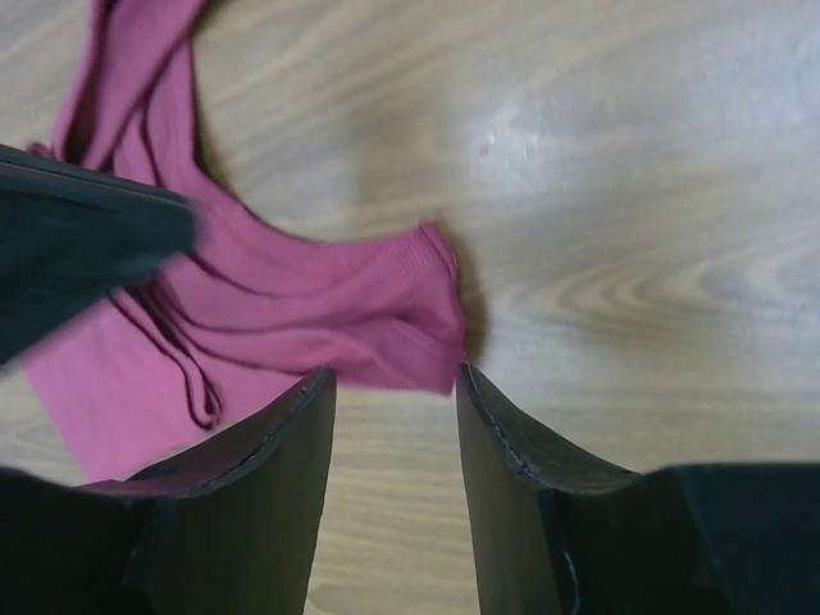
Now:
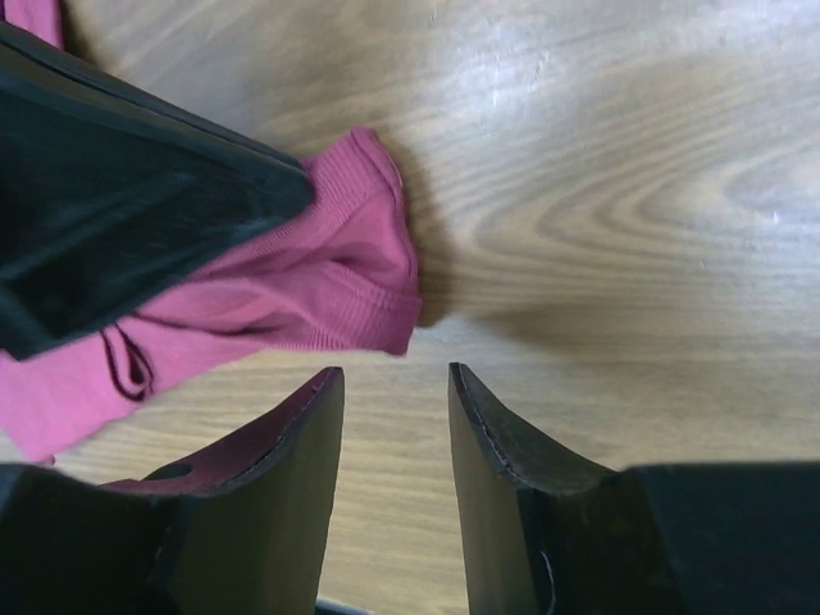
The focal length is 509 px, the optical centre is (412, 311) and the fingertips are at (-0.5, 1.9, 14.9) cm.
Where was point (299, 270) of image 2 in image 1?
[369, 325]
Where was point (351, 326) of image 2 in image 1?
[414, 370]
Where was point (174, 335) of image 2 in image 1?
[249, 373]
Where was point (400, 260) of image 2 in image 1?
[452, 320]
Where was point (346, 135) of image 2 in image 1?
[415, 225]
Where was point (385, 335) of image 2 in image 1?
[438, 378]
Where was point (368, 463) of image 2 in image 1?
[407, 491]
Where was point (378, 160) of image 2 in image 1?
[439, 245]
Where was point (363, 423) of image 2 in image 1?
[406, 456]
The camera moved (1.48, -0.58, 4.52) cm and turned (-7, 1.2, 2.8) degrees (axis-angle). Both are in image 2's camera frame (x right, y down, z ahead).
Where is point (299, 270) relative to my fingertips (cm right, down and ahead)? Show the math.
Match in image 1: (369, 325)
Lens distortion: small
Without the rotation = (369, 325) rotated by (7, -1.2, -2.8) degrees = (357, 265)
Parallax in x = 357 - 299 = 58 px
Pixels from centre = 357 - 412 = -55 px
Depth = (focal length · move right - pixels from centre · move ahead) / parallax = (509 · 1.48 - (-55) · 4.52) / 58 = (753.32 - (-248.6)) / 58 = 1001.92 / 58 = 17.3 cm
Right of the camera = (x - centre x) · depth / focal length = (299 - 412) · 17.3 / 509 = -3.8 cm
Down from the camera = (y - centre y) · depth / focal length = (270 - 311) · 17.3 / 509 = -1.4 cm
From the fingertips = (right, down, depth) - fingertips = (-3.8, -1.4, 17.3) - (-0.5, 1.9, 14.9) = (-3.3, -3.3, 2.4) cm
Would closing now pinch that exact spot? no
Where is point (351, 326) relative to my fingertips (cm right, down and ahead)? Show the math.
Match in image 1: (414, 370)
Lens distortion: small
Without the rotation = (414, 370) rotated by (7, -1.2, -2.8) degrees = (405, 308)
Parallax in x = 405 - 351 = 54 px
Pixels from centre = 405 - 412 = -7 px
Depth = (focal length · move right - pixels from centre · move ahead) / parallax = (509 · 1.48 - (-7) · 4.52) / 54 = (753.32 - (-31.64)) / 54 = 784.96 / 54 = 14.5 cm
Right of the camera = (x - centre x) · depth / focal length = (351 - 412) · 14.5 / 509 = -1.7 cm
Down from the camera = (y - centre y) · depth / focal length = (326 - 311) · 14.5 / 509 = 0.4 cm
From the fingertips = (right, down, depth) - fingertips = (-1.7, 0.4, 14.5) - (-0.5, 1.9, 14.9) = (-1.2, -1.5, -0.4) cm
Would closing now pinch that exact spot? maybe
